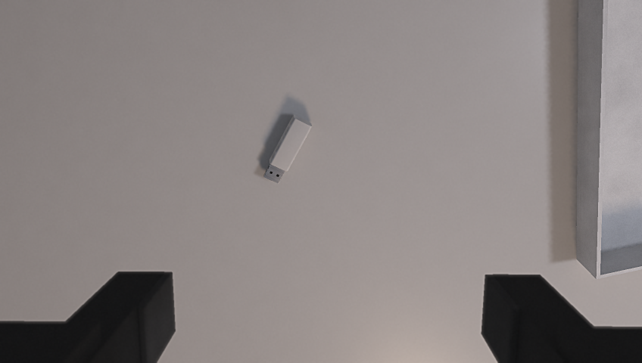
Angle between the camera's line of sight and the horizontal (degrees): 66°
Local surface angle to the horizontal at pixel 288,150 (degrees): 0°
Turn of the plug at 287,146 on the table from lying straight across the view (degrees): 62°
